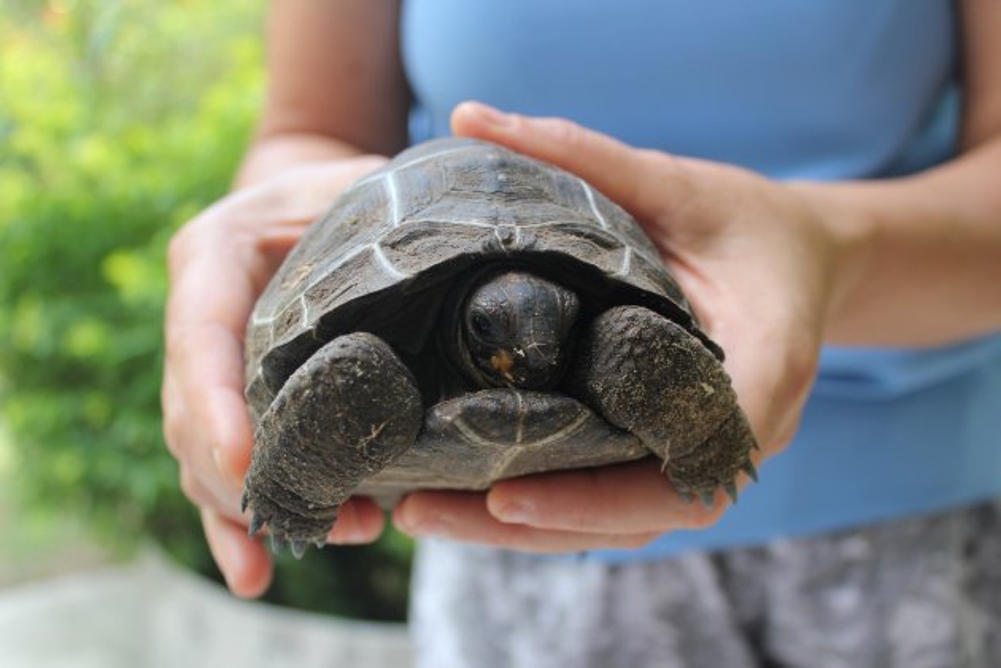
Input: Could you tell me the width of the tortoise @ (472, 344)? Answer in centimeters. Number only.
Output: 12.5
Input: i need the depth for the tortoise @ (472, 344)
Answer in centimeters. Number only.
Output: 41.6
